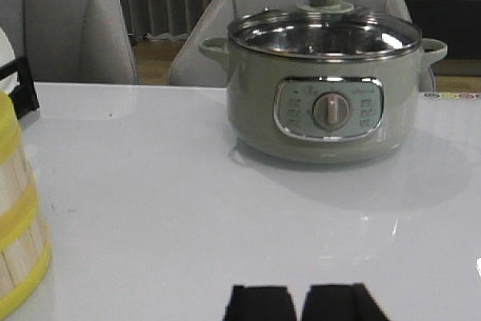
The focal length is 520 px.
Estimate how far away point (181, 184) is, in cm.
59.4
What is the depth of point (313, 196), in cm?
57.4
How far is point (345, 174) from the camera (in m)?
0.621
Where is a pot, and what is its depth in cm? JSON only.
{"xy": [323, 74], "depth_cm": 55.5}
